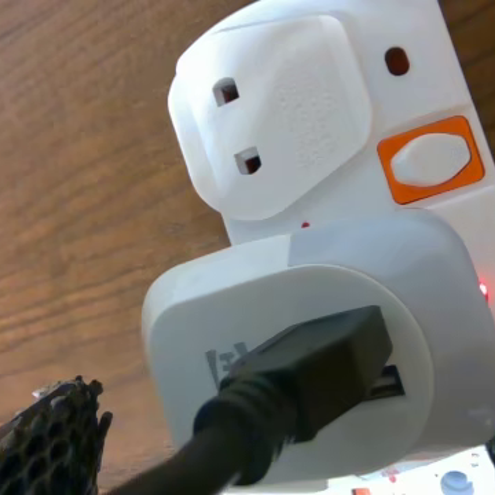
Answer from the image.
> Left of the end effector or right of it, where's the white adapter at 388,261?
right
